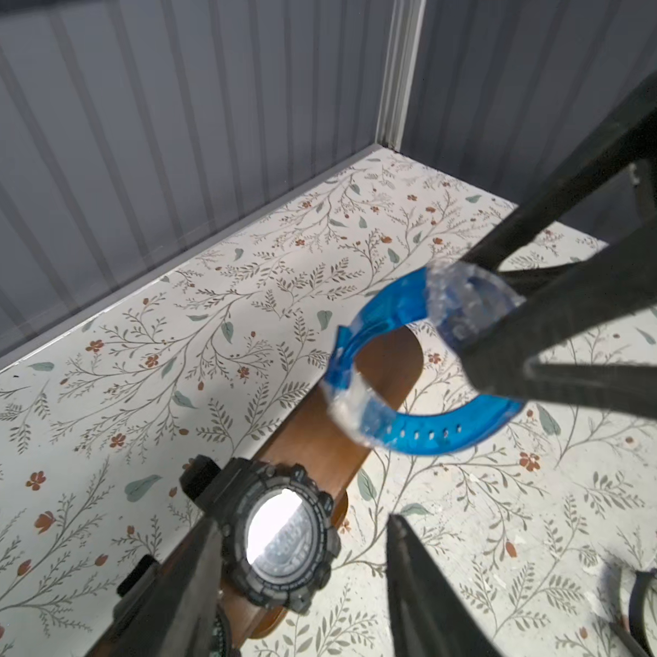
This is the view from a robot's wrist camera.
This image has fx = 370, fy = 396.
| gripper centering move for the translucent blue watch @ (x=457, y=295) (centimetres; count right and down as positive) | [5.0, -4.5] |
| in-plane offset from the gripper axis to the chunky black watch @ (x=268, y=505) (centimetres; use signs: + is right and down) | [-1.2, 4.8] |
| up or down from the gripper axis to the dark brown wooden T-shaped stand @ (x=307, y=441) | down |
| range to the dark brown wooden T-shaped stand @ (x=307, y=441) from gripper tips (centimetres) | 9.8 |
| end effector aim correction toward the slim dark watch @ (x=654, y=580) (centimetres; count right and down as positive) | [25.5, 17.9] |
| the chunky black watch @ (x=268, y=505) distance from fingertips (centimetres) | 6.8 |
